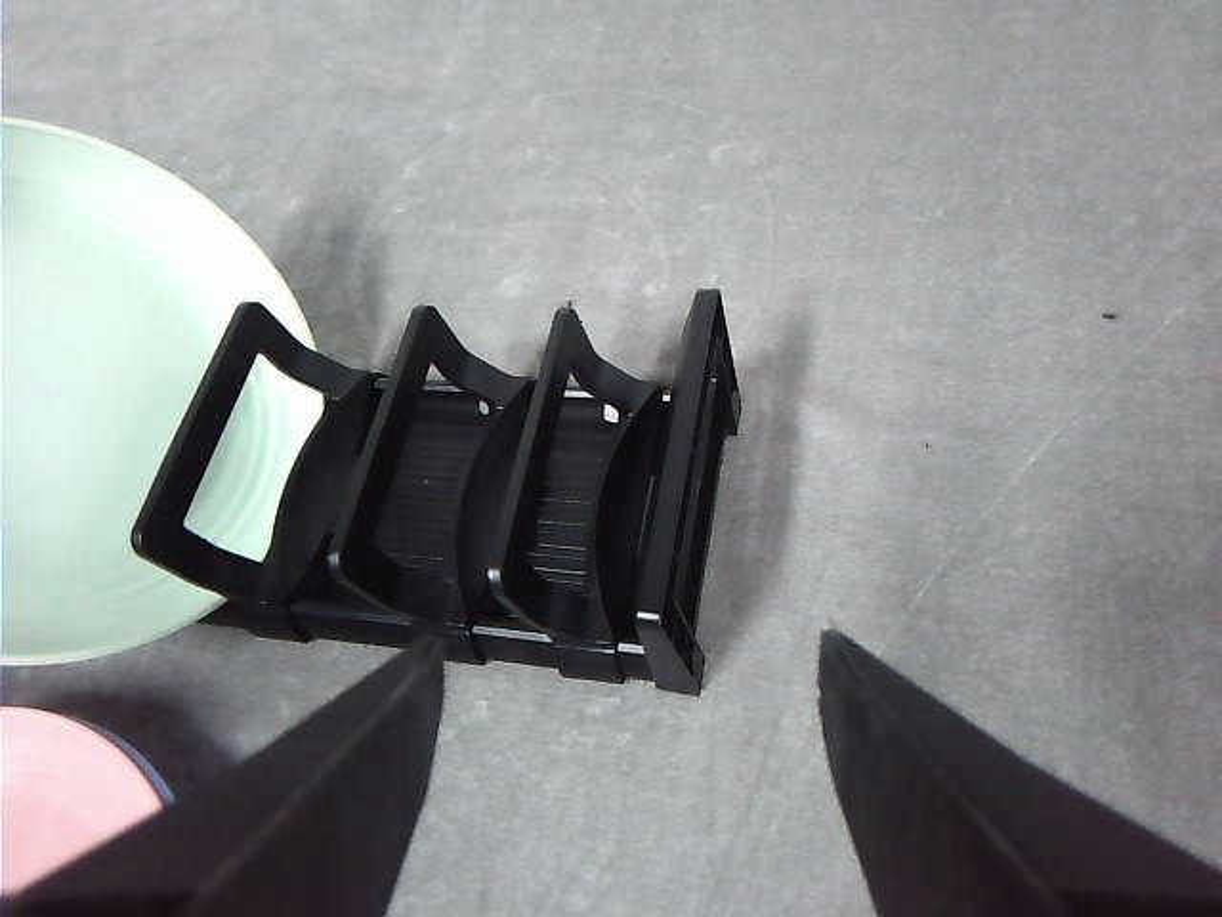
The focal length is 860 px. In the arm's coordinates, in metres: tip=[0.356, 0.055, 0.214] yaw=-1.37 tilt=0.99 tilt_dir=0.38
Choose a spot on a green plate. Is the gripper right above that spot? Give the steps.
Green plate: at (77, 383)
Where the gripper would land: (781, 872)
Error right in the image ≈ -0.259 m
Error up in the image ≈ 0.176 m
Image right, in the arm's axes = (cos(yaw), sin(yaw)) = (cos(-1.37), sin(-1.37)) = (0.199, -0.980)
Image up, in the arm's axes = (-sin(yaw), cos(yaw)) = (0.980, 0.199)
Move = error right × image right + error up × image up = -0.259 × (0.199, -0.980) + 0.176 × (0.980, 0.199) = (0.121, 0.289) m
New position = tip + move = (0.356, 0.055) + (0.121, 0.289) = (0.477, 0.344) m
Distance to move = √(0.121² + 0.289²) = 0.313 m
Lined up (within 0.02 m)? 0.313 ≥ 0.02, so no
